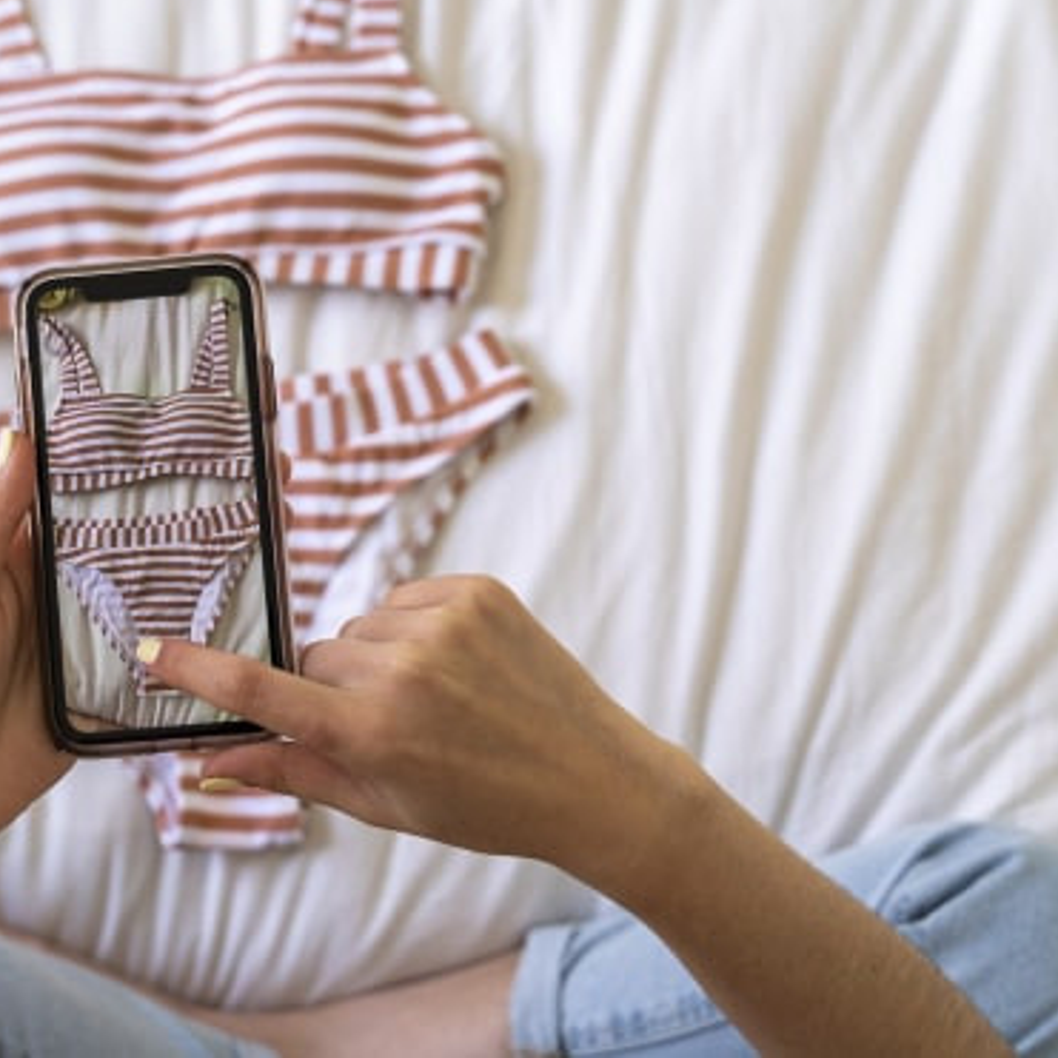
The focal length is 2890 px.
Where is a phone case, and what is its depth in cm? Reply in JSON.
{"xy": [152, 489], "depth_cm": 104.4}
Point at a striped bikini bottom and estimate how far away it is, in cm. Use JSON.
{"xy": [329, 503], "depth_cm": 125.6}
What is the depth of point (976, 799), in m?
1.20
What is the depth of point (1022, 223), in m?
1.28
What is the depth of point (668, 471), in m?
1.25
